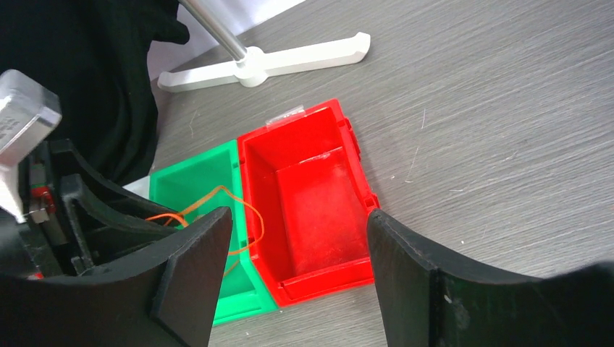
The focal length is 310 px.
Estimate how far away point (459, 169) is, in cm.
32.7
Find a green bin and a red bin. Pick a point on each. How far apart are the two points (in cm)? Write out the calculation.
Green bin: at (182, 182), depth ~ 38.6 cm
Red bin: at (312, 196), depth ~ 37.3 cm
Offset in the image plane ~ 16.1 cm
Depth offset = 38.6 - 37.3 = 1.3 cm
Distance = sqrt(offset in the image plane**2 + depth offset**2) = sqrt(16.1**2 + 1.3**2) = 16.2 cm
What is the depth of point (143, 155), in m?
0.499
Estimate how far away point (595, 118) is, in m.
0.301
